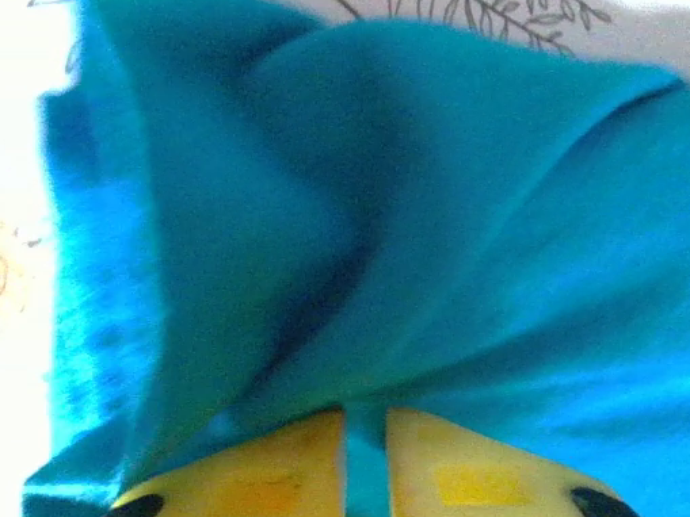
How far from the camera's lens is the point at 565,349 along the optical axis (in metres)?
0.084

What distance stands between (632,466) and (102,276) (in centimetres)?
9.6

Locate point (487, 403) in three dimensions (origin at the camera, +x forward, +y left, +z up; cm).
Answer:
(8.8, -2.4, -2.4)

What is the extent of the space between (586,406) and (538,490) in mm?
32

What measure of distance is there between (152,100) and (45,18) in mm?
17

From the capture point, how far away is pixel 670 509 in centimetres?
10.3

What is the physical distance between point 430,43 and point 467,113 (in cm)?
1.0

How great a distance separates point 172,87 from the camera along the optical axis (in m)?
0.067

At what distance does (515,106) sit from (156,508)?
2.66 inches

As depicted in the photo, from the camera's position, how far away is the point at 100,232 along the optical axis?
0.072 metres

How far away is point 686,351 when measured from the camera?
85mm

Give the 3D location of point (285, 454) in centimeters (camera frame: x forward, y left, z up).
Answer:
(7.5, 0.8, -2.7)

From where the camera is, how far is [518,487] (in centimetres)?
6.8

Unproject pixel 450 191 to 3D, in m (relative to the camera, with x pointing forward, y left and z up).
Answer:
(0.072, -0.015, 0.009)

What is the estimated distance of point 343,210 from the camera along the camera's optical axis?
0.075m

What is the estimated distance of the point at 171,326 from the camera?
0.072 meters

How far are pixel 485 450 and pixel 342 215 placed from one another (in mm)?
39

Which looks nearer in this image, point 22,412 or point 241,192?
point 241,192

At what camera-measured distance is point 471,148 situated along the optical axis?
7.1 cm
